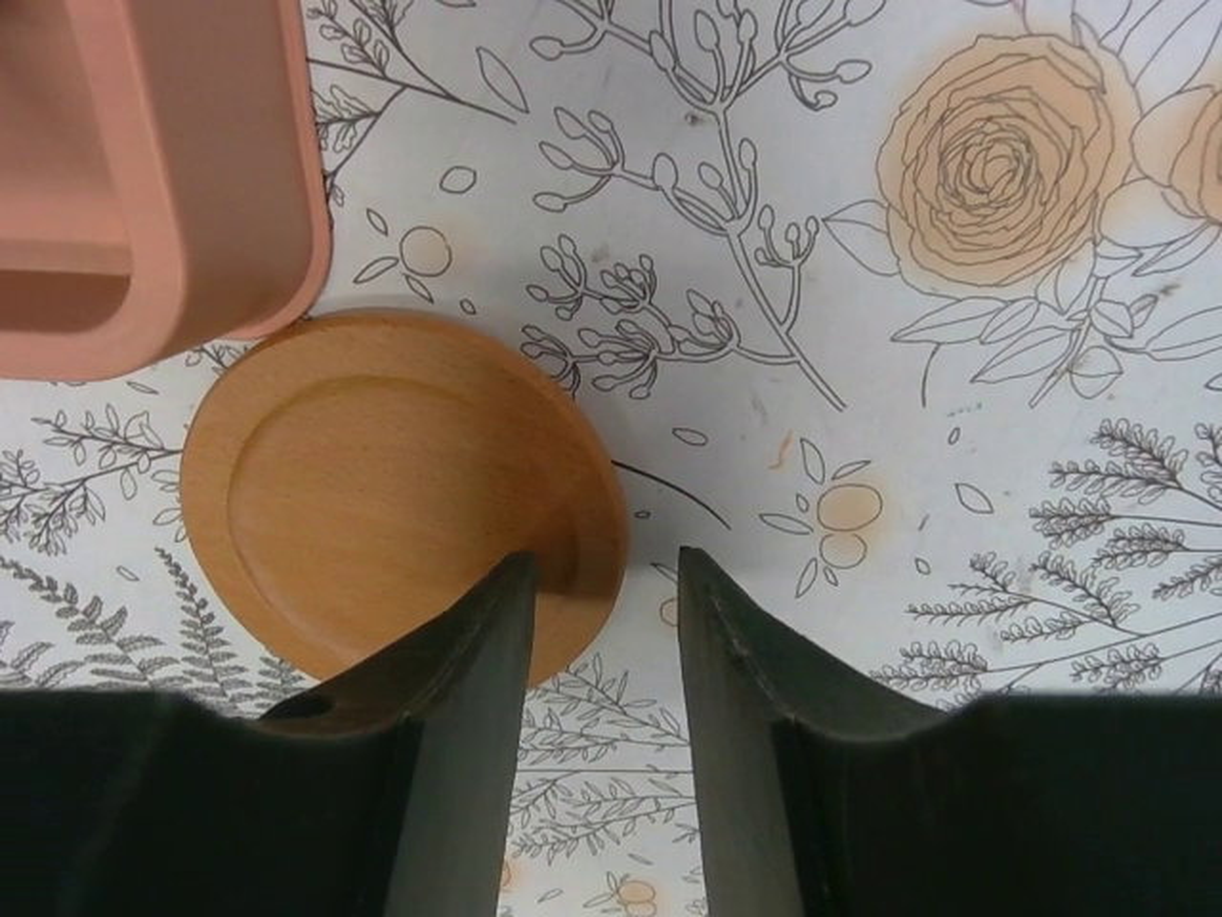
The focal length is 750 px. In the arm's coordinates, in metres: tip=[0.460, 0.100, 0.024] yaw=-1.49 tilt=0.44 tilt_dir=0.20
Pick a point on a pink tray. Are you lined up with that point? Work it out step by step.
Pink tray: pixel (163, 209)
Spot straight below the gripper: (605, 558)
Gap right in the image ≈ -0.052 m
Gap up in the image ≈ 0.070 m
Image right, in the arm's axes = (cos(yaw), sin(yaw)) = (cos(-1.49), sin(-1.49)) = (0.081, -0.997)
Image up, in the arm's axes = (-sin(yaw), cos(yaw)) = (0.997, 0.081)
Move = gap right × image right + gap up × image up = -0.052 × (0.081, -0.997) + 0.070 × (0.997, 0.081) = (0.066, 0.058) m
Goal = tip + move = (0.460, 0.100) + (0.066, 0.058) = (0.526, 0.158) m
Length of the move = √(0.066² + 0.058²) = 0.088 m
Lined up (within 0.02 m)? 0.088 ≥ 0.02, so no
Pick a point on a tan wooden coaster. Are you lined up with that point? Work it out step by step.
Tan wooden coaster: pixel (375, 453)
Spot straight below the gripper: (605, 558)
Gap right in the image ≈ -0.044 m
Gap up in the image ≈ 0.022 m
Image right, in the arm's axes = (cos(yaw), sin(yaw)) = (cos(-1.49), sin(-1.49)) = (0.081, -0.997)
Image up, in the arm's axes = (-sin(yaw), cos(yaw)) = (0.997, 0.081)
Move = gap right × image right + gap up × image up = -0.044 × (0.081, -0.997) + 0.022 × (0.997, 0.081) = (0.018, 0.046) m
Goal = tip + move = (0.460, 0.100) + (0.018, 0.046) = (0.478, 0.146) m
Length of the move = √(0.018² + 0.046²) = 0.049 m
Lined up (within 0.02 m)? 0.049 ≥ 0.02, so no
